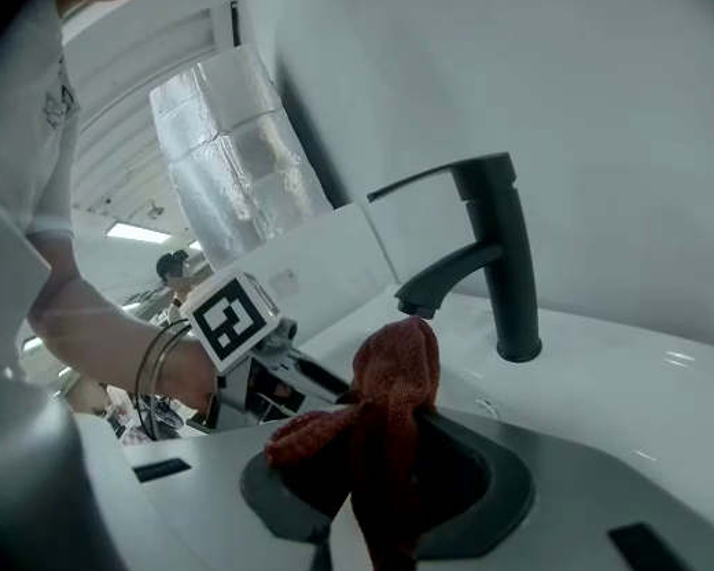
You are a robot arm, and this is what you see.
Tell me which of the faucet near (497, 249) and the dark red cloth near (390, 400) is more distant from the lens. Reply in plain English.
Between the faucet near (497, 249) and the dark red cloth near (390, 400), the greater distance from the camera belongs to the faucet.
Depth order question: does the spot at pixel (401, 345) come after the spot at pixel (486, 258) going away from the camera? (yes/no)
no
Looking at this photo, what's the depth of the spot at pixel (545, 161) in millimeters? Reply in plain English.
The range from the camera to the spot at pixel (545, 161) is 133 millimetres.
